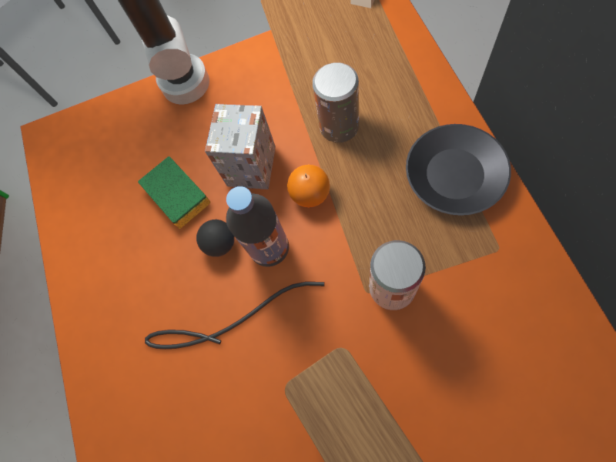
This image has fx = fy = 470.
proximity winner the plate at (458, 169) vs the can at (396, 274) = can
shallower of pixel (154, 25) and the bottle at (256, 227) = bottle at (256, 227)
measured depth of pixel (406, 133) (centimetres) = 76
